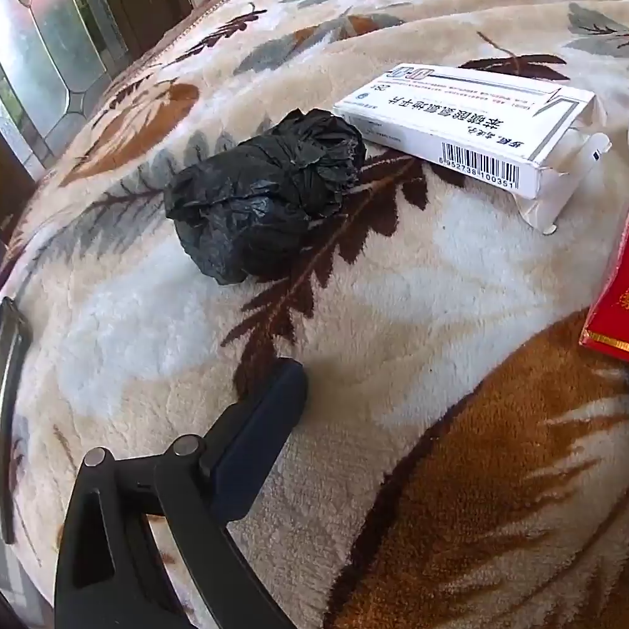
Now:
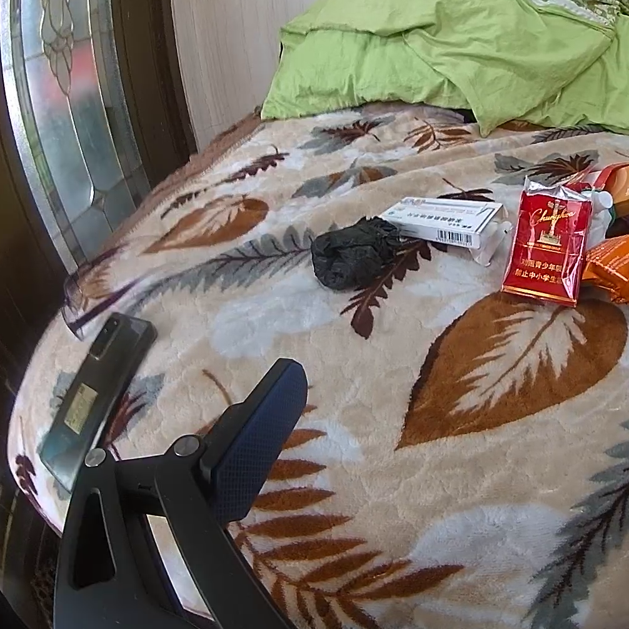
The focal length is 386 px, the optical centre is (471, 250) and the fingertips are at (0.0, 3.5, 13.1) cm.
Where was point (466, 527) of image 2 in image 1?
out of view
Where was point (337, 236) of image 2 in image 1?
[210, 172]
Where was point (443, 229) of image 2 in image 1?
[457, 142]
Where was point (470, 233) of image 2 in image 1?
[517, 161]
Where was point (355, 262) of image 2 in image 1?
[231, 238]
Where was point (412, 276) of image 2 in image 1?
[378, 251]
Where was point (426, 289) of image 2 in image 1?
[401, 297]
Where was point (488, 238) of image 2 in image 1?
[556, 173]
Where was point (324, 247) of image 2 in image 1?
[176, 205]
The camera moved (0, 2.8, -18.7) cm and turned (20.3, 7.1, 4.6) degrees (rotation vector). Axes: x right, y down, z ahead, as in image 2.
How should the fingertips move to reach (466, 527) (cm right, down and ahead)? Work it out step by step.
Same point in image 1: out of view, so can't triangulate
Depth by eye ≈ 14.9 cm
Right of the camera ≈ -0.3 cm
Down from the camera ≈ 13.2 cm
From the fingertips = (right, down, depth) - fingertips = (-0.3, 13.2, 14.9) - (0.0, 3.5, 13.1) = (-0.3, 9.7, 1.8) cm
Between the fingers? no
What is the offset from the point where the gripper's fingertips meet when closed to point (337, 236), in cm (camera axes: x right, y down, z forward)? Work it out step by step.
Same point in image 1: (210, 172)
Lens distortion: too large to triangulate
Depth by eye ≈ 28.3 cm
Right of the camera ≈ -10.3 cm
Down from the camera ≈ -1.1 cm
From the fingertips = (right, down, depth) - fingertips = (-10.3, -1.1, 28.3) - (0.0, 3.5, 13.1) = (-10.3, -4.6, 15.2) cm
Between the fingers? no
